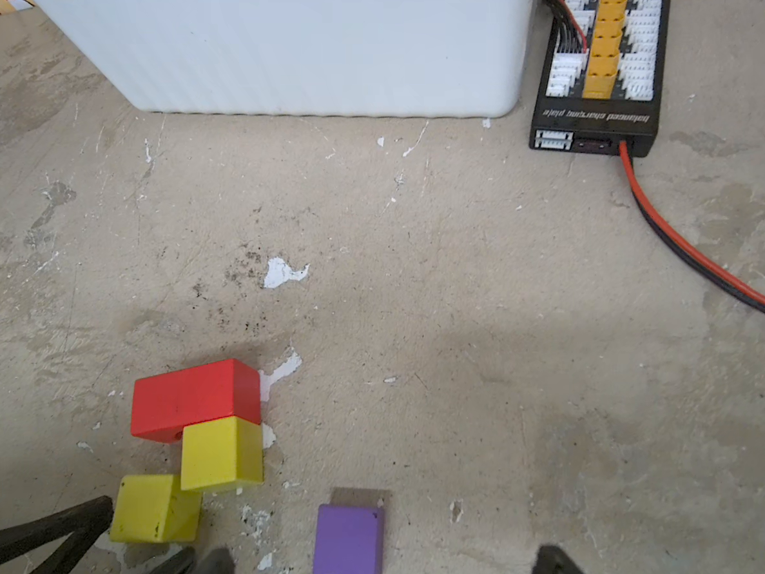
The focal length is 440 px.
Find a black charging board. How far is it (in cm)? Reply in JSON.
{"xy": [601, 48], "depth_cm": 25.8}
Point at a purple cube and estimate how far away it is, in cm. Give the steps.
Location: (347, 544)
Edge pixels: (315, 541), (381, 545)
Size in the image = √((381 − 315)² + (545 − 541)²) = 66 px
Real size ≈ 3.2 cm
Distance = focal length × real size / size in the image = 440 × 3.2 / 66 = 21.3 cm
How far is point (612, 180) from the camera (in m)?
0.25
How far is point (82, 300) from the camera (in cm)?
31.2
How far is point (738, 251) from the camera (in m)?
0.22
